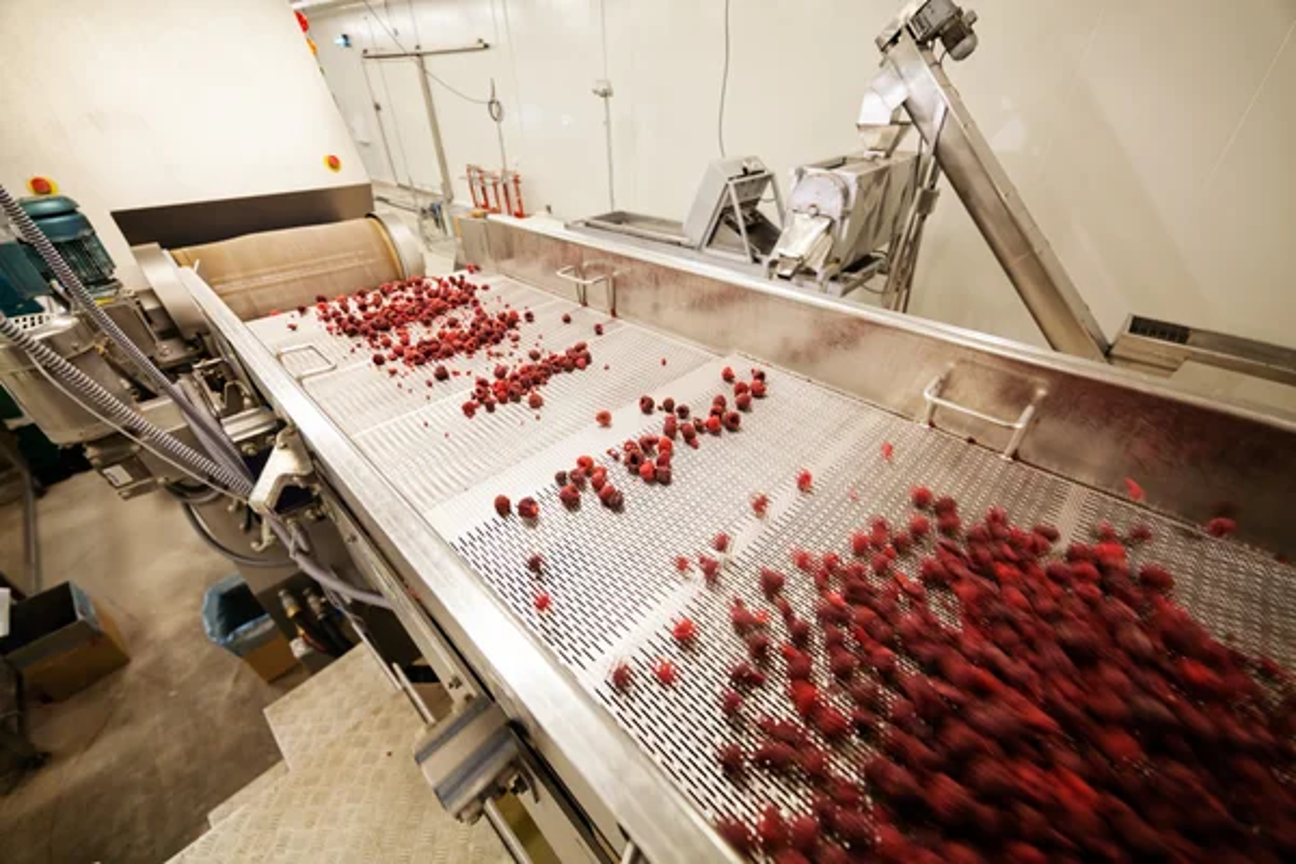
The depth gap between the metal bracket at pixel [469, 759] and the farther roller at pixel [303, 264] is 4.4ft.
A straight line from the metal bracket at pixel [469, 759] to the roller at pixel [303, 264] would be 6.3ft long.
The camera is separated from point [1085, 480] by 3.1ft.
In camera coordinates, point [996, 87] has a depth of 6.0ft.
